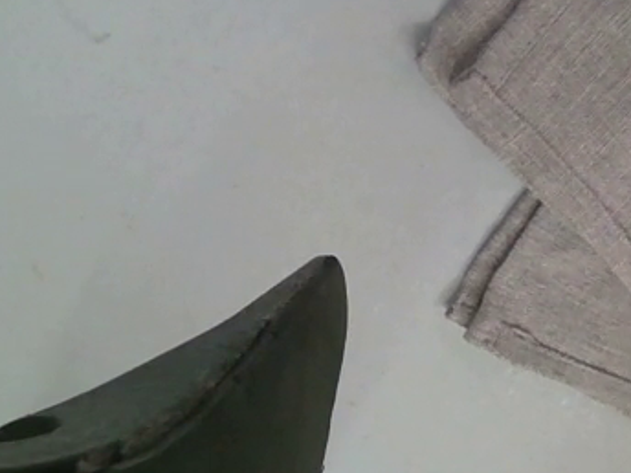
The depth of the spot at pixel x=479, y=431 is 0.278 m.
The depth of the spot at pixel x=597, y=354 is 0.268 m.
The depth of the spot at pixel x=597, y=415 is 0.280 m.
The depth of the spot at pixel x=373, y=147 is 0.231 m.
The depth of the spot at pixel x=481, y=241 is 0.246 m.
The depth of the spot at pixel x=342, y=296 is 0.161 m.
